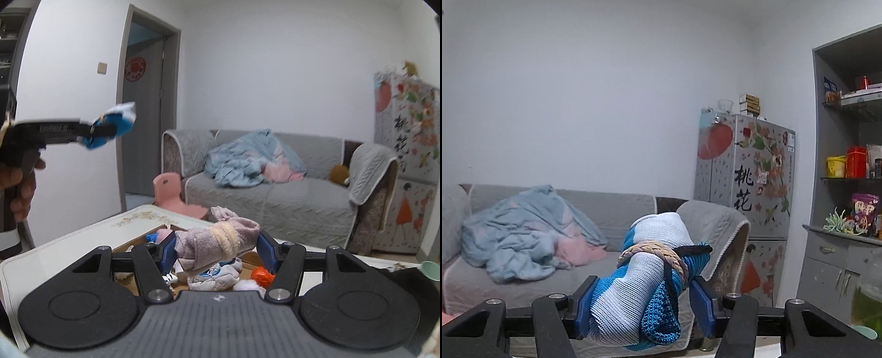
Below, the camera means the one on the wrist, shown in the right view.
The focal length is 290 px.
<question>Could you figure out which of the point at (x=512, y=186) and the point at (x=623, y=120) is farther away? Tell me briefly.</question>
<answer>The point at (x=623, y=120), by depth.</answer>
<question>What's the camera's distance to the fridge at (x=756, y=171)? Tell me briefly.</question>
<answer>About 5.4 feet from the camera.</answer>
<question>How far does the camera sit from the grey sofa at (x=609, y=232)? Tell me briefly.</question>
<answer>It's 5.5 feet away.</answer>
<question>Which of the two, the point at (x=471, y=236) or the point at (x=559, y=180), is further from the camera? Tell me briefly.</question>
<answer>The point at (x=559, y=180), I'd say.</answer>
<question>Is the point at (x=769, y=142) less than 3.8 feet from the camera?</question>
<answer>no</answer>
